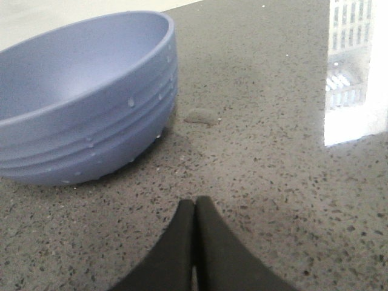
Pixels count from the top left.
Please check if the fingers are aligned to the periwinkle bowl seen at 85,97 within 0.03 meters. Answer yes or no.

No

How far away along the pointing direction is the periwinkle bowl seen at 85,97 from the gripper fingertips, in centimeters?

2.5 centimeters

